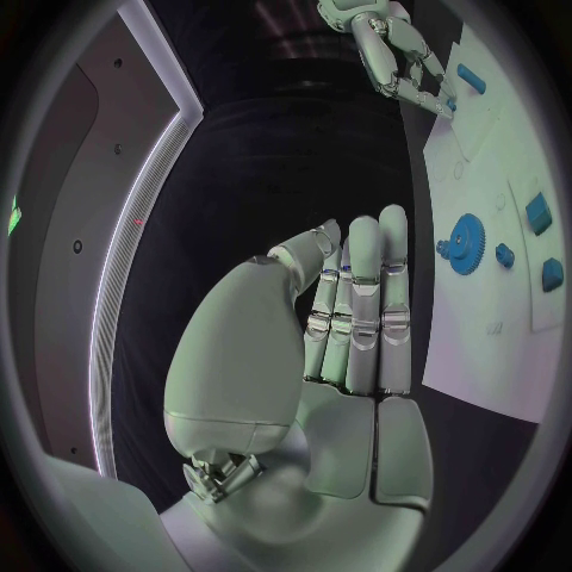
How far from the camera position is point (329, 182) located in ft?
2.07

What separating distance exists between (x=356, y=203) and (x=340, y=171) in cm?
15.4

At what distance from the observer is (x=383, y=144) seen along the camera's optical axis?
0.60m

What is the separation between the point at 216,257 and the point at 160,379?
61.7cm

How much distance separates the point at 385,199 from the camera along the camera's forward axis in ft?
1.84

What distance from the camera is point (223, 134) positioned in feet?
2.77

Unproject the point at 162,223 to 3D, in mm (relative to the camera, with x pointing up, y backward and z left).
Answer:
(316, -821, 808)

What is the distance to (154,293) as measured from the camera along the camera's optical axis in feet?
2.42

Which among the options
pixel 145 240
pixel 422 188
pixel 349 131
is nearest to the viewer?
pixel 422 188

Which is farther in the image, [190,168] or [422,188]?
[190,168]

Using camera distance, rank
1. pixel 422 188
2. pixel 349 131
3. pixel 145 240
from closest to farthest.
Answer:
pixel 422 188 → pixel 349 131 → pixel 145 240

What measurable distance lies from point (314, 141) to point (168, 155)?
1106mm

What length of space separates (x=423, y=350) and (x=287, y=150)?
839 millimetres

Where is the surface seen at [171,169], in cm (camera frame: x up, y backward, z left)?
(70.9, -92.2, 90.2)

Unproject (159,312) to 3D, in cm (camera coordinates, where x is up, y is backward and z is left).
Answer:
(-12.3, -70.9, 70.7)

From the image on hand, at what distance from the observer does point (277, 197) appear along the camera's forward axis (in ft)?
2.20

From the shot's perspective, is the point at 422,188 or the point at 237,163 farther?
the point at 237,163

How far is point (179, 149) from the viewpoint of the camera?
3.062 feet

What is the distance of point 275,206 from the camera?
66.4cm

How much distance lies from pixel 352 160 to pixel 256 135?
1.810ft

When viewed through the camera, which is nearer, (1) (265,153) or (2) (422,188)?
(2) (422,188)

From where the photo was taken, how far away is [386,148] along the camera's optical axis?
59.1cm

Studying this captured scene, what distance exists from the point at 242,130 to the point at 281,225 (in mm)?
656
